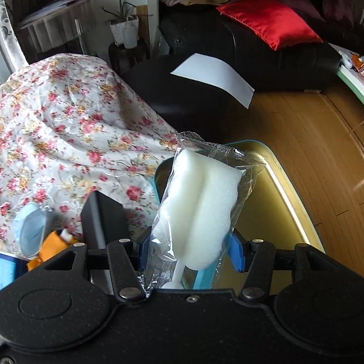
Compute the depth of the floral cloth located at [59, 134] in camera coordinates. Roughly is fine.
The camera is separated from the floral cloth located at [59, 134] by 13 inches.
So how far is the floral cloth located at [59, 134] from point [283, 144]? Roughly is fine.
The distance separating the floral cloth located at [59, 134] and point [283, 144] is roughly 32 inches.
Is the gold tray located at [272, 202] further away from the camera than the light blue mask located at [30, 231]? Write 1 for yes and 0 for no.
1
